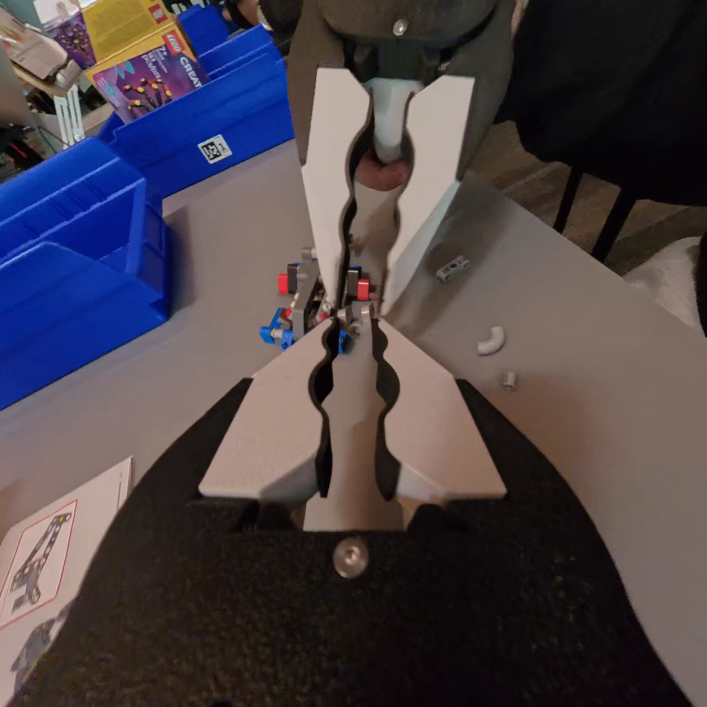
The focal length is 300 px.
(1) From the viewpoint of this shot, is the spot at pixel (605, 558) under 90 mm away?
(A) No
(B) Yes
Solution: B
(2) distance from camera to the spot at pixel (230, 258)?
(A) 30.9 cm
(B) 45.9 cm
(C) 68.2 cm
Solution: A
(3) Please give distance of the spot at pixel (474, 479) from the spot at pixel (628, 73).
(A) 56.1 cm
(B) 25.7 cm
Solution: B
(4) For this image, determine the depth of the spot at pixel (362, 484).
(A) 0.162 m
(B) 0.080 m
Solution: A
